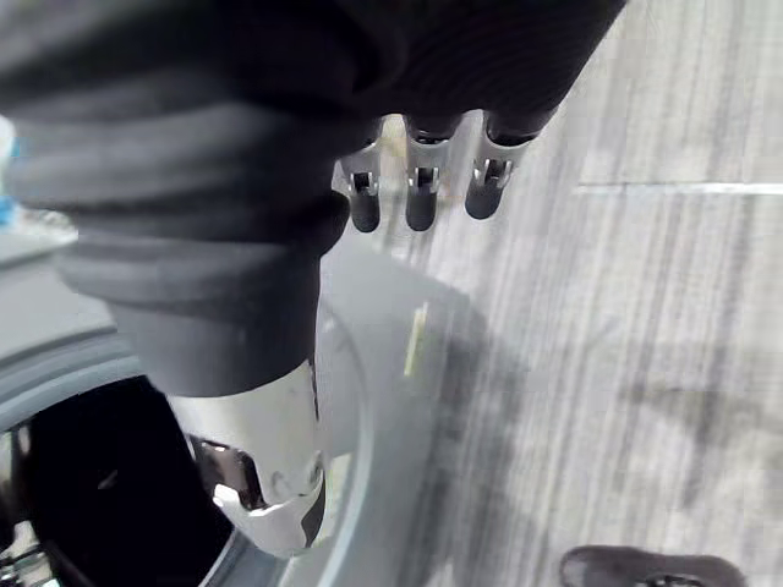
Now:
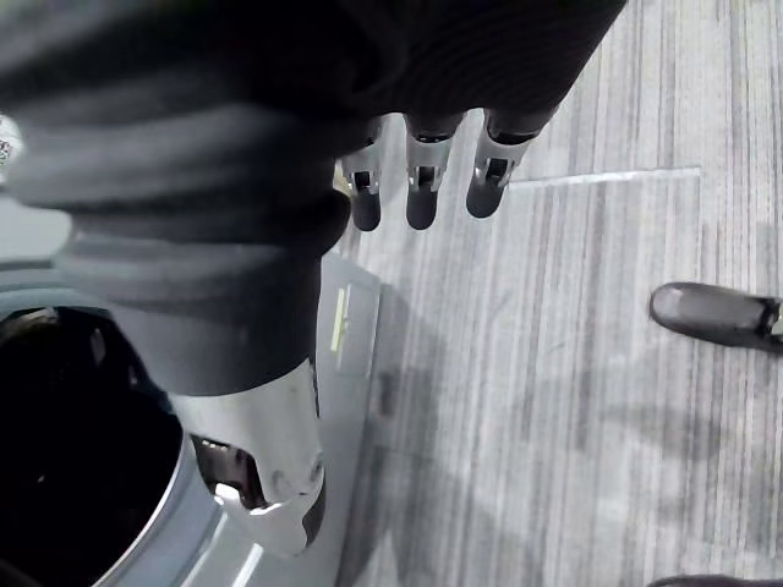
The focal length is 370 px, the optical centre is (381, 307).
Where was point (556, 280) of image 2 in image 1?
[676, 311]
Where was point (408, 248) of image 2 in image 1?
[488, 255]
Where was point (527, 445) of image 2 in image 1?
[621, 500]
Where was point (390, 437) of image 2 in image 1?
[456, 464]
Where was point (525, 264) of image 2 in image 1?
[637, 288]
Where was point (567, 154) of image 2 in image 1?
[705, 154]
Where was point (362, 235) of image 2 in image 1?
[436, 234]
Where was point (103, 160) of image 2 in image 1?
on the gripper
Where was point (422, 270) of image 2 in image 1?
[505, 282]
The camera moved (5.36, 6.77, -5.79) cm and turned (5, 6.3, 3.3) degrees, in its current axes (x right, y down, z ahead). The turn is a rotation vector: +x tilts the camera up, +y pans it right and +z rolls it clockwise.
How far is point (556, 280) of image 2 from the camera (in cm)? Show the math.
Match in image 1: (676, 311)
Lens distortion: small
With the camera's turn undone = (676, 311) rotated by (-5, -6.3, -3.3) degrees = (616, 327)
Parallax in x = 616 - 556 = 60 px
Pixels from centre = 616 - 381 = 235 px
Depth = (focal length * move right - pixels from centre * move ahead) / parallax = (370 * 5.36 - 235 * (-5.79)) / 60 = (1983.2 - (-1360.65)) / 60 = 3343.85 / 60 = 55.7 cm
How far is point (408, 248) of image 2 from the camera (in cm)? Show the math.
Match in image 1: (488, 255)
Lens distortion: small
With the camera's turn undone = (488, 255) rotated by (-5, -6.3, -3.3) degrees = (442, 284)
Parallax in y = 284 - 248 = 36 px
Pixels from centre = 284 - 307 = -23 px
Depth = (focal length * move down - pixels from centre * move ahead) / parallax = (370 * 6.77 - (-23) * (-5.79)) / 36 = (2504.9 - 133.17) / 36 = 2371.73 / 36 = 65.9 cm
